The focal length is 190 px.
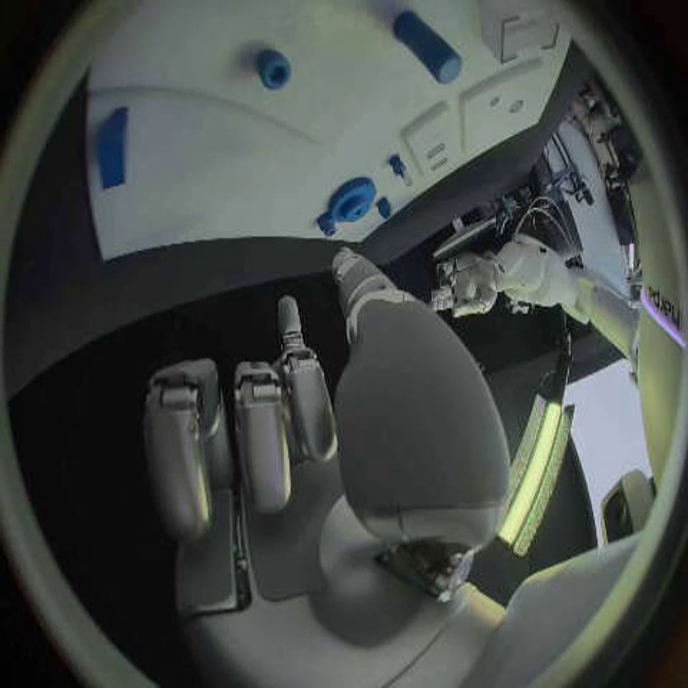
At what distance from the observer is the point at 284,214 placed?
186mm

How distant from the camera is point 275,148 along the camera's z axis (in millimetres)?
106

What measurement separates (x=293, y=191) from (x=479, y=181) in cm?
40.8

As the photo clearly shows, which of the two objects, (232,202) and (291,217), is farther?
(291,217)

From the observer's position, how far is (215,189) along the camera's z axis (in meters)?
0.108

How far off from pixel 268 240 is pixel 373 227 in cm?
20.9

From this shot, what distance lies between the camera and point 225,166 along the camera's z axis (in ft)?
0.316

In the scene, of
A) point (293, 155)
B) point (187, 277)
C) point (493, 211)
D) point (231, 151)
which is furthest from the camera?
point (493, 211)

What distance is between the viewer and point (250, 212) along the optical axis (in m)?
0.155

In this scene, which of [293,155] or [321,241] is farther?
[321,241]

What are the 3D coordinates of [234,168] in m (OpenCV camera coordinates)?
(-0.072, -0.097, 0.102)

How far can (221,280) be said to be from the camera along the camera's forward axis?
242mm

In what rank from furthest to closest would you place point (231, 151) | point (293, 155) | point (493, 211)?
point (493, 211) > point (293, 155) > point (231, 151)

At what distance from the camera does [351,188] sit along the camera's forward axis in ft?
0.601

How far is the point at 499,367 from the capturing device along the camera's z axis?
2.275 m

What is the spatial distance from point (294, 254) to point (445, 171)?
26.5 cm

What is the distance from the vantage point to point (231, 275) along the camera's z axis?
0.821 ft

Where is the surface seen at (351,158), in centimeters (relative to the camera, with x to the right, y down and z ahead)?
(1.2, -13.9, 15.0)

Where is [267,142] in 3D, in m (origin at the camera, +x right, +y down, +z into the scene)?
(-0.047, -0.107, 0.098)

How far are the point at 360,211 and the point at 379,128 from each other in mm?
95

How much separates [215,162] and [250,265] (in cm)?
17.8

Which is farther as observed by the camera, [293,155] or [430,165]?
[430,165]

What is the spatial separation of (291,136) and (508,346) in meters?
3.226
